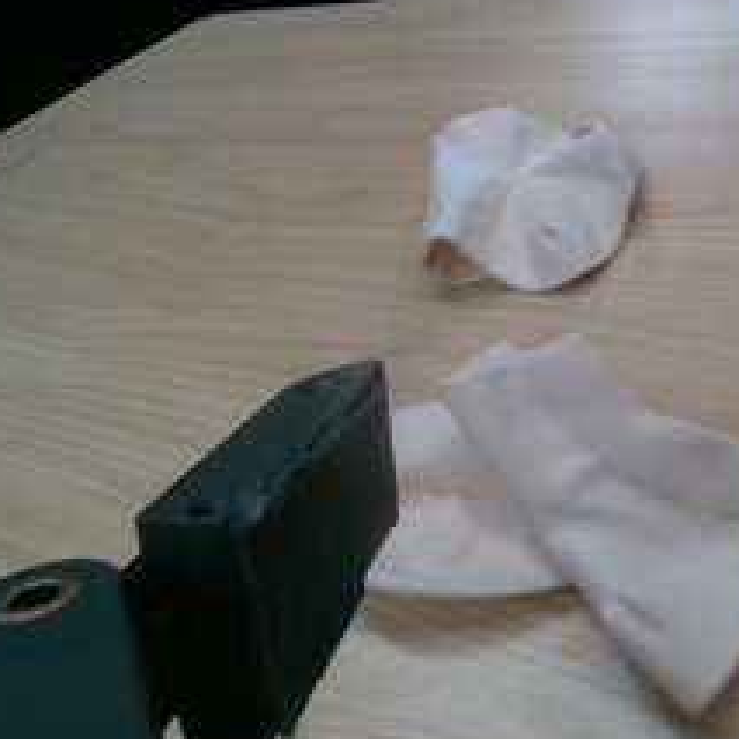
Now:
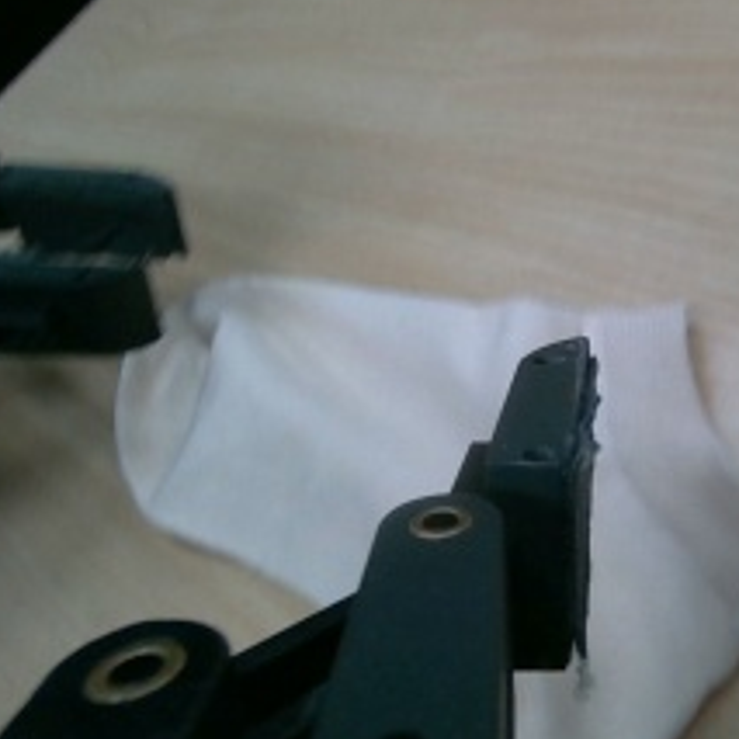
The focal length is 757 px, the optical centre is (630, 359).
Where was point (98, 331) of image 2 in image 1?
moved
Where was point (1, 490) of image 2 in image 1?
out of view
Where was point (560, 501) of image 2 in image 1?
on the gripper
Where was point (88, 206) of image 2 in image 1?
moved
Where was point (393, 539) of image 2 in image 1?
on the gripper
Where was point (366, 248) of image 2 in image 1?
out of view
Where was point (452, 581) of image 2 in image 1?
on the gripper
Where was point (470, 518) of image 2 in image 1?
on the gripper
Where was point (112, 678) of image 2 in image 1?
on the gripper
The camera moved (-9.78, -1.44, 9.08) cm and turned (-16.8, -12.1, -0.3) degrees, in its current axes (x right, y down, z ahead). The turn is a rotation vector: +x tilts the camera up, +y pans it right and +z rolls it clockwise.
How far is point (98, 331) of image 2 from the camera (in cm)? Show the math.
Same point in image 1: it moved, so can't triangulate
Depth ~ 17.4 cm
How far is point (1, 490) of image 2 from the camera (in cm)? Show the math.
Same point in image 1: out of view, so can't triangulate
Depth ~ 21.9 cm
